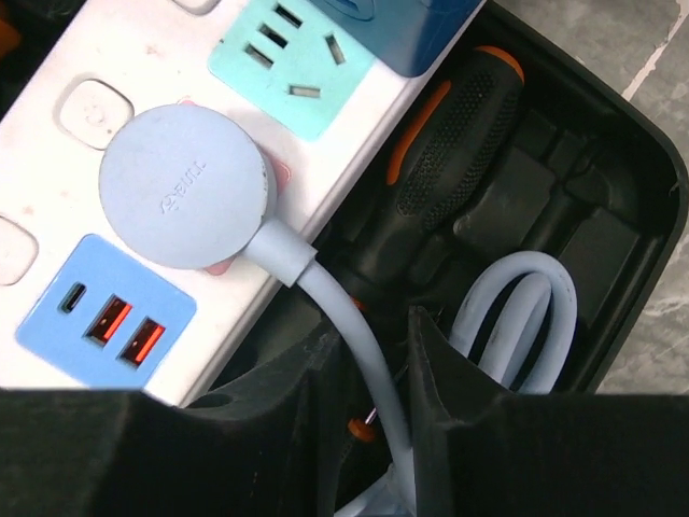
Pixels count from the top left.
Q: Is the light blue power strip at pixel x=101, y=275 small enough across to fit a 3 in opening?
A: Yes.
